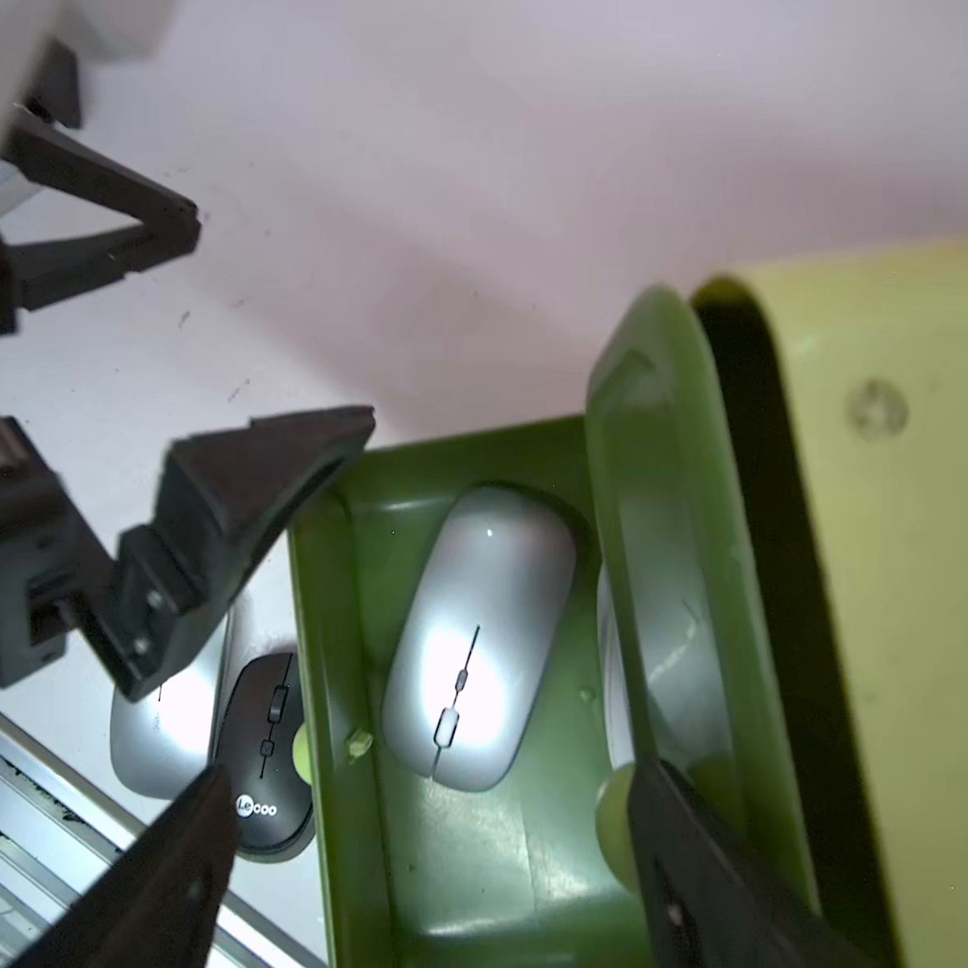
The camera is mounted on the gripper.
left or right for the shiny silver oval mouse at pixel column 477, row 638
right
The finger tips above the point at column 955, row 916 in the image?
yes
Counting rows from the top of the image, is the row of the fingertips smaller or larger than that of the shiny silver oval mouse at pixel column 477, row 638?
larger
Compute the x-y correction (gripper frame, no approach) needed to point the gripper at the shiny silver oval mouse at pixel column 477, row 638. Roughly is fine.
right by 1cm and down by 6cm
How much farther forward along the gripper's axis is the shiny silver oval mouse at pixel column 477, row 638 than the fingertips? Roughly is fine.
11cm
